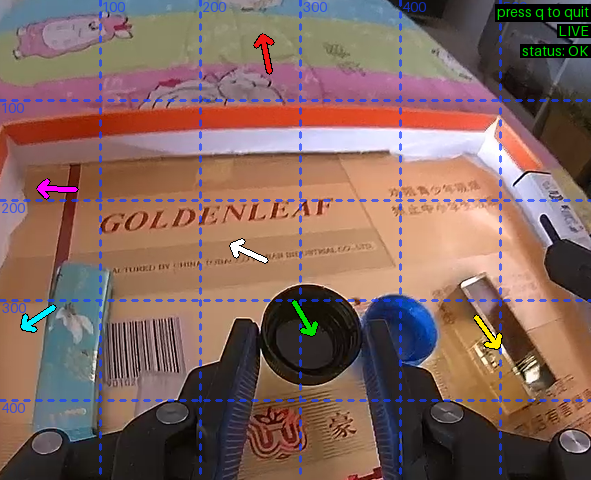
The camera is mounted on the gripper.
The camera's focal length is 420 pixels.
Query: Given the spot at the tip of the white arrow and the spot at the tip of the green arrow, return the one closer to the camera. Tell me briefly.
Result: It's the spot at the tip of the green arrow.
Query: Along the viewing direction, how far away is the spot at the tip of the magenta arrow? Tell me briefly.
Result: It's 19.1 centimeters away.
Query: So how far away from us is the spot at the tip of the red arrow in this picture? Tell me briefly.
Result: The camera is 35.2 centimeters from the spot at the tip of the red arrow.
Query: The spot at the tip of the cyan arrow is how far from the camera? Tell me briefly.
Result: Roughly 14.2 centimeters from the viewpoint.
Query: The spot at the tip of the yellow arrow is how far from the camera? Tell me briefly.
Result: That's 15.5 centimeters.
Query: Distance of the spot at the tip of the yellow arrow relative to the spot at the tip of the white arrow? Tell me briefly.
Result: That's roughly 12.2 centimeters.
